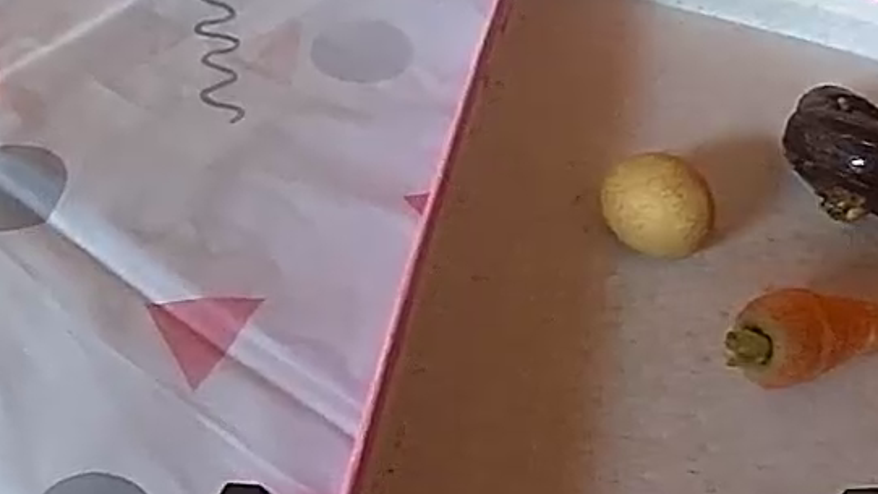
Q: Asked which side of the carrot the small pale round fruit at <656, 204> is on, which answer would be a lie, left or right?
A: right
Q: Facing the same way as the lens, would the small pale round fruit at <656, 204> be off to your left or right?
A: right
